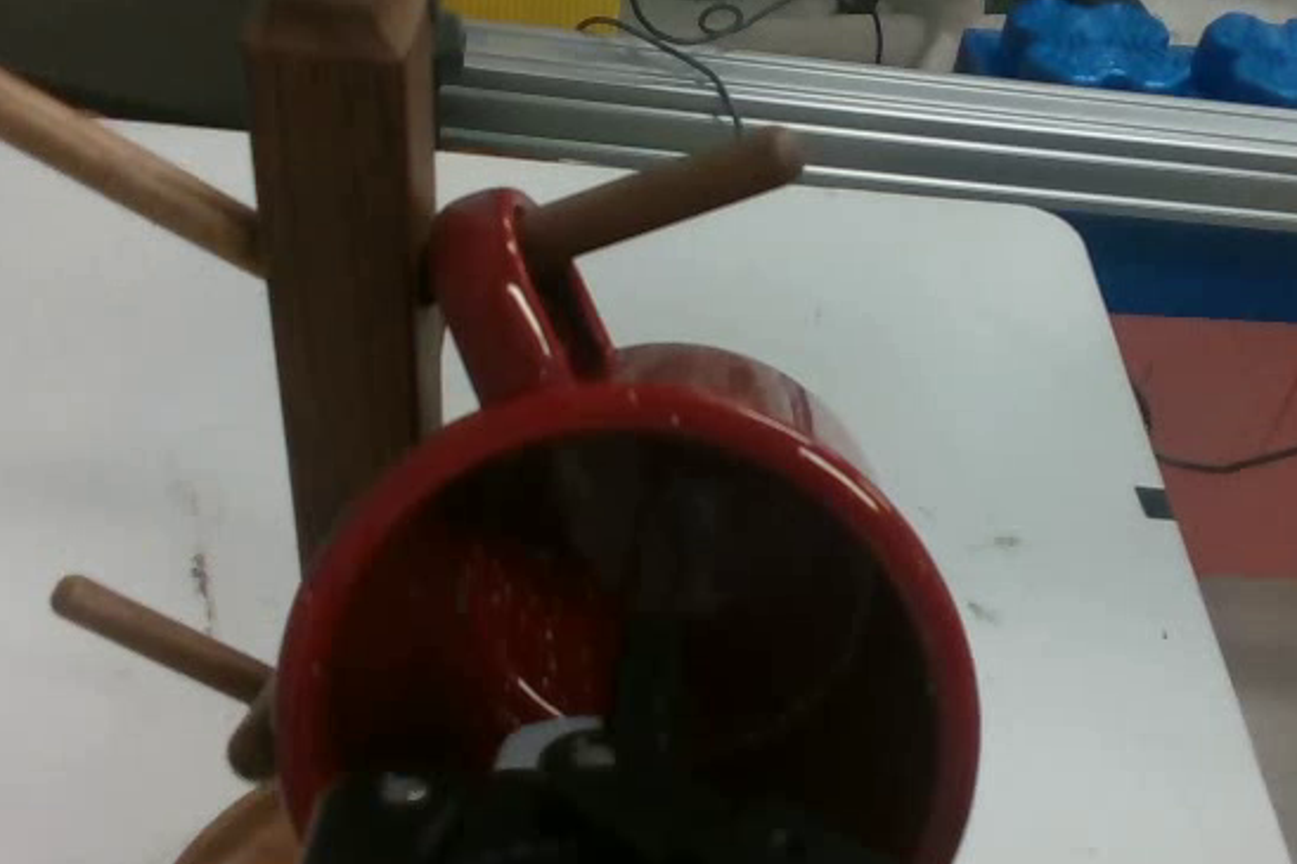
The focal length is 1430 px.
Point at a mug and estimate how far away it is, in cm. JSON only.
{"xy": [678, 481], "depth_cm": 26.3}
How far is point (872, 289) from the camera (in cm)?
69.0
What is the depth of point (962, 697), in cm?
19.9
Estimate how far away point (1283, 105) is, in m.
1.031
